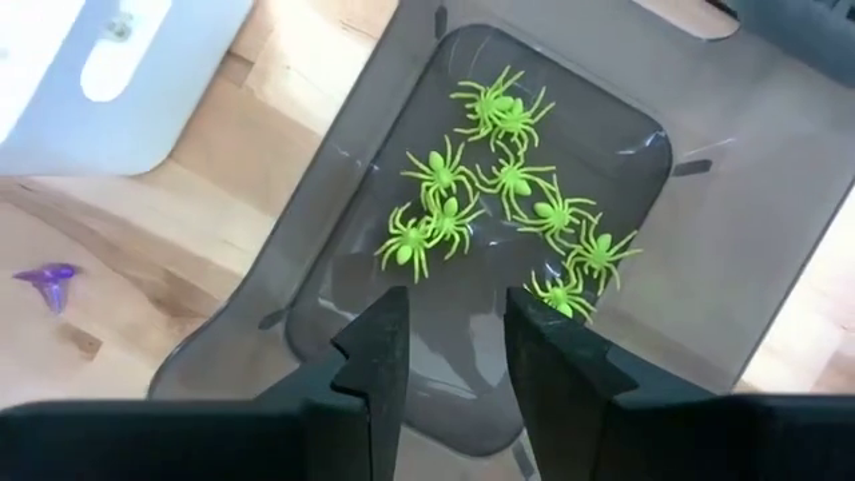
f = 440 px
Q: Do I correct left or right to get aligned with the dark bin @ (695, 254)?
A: right
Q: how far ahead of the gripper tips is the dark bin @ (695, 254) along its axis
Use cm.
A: 8 cm
